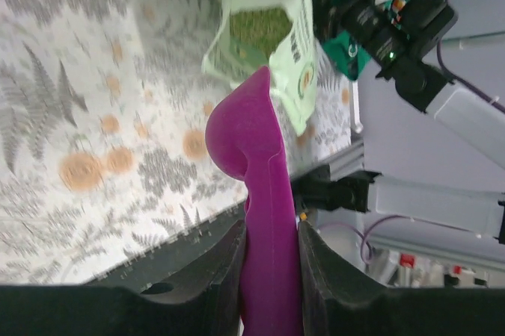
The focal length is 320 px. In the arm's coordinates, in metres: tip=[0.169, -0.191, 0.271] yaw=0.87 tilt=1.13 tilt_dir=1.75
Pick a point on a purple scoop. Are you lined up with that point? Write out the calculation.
Purple scoop: pixel (244, 138)
Going straight down, the gripper lands at: (53, 183)
Error right in the picture ≈ 0.016 m
Error up in the picture ≈ 0.040 m
Picture right, in the arm's axes = (cos(yaw), sin(yaw)) = (cos(0.87), sin(0.87)) = (0.645, 0.764)
Picture up, in the arm's axes = (-sin(yaw), cos(yaw)) = (-0.764, 0.645)
Move = error right × picture right + error up × picture up = 0.016 × (0.645, 0.764) + 0.040 × (-0.764, 0.645) = (-0.020, 0.038) m
Goal = tip + move = (0.169, -0.191) + (-0.020, 0.038) = (0.149, -0.153) m
Distance to move = √((-0.020)² + 0.038²) = 0.043 m
Lined up (within 0.02 m)? 0.043 ≥ 0.02, so no
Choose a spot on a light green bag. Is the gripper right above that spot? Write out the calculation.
Light green bag: pixel (233, 60)
Going straight down, the gripper lands at: (53, 183)
Error right in the picture ≈ 0.151 m
Error up in the picture ≈ 0.133 m
Picture right, in the arm's axes = (cos(yaw), sin(yaw)) = (cos(0.87), sin(0.87)) = (0.645, 0.764)
Picture up, in the arm's axes = (-sin(yaw), cos(yaw)) = (-0.764, 0.645)
Move = error right × picture right + error up × picture up = 0.151 × (0.645, 0.764) + 0.133 × (-0.764, 0.645) = (-0.004, 0.201) m
Goal = tip + move = (0.169, -0.191) + (-0.004, 0.201) = (0.165, 0.010) m
Distance to move = √((-0.004)² + 0.201²) = 0.201 m
Lined up (within 0.02 m)? 0.201 ≥ 0.02, so no
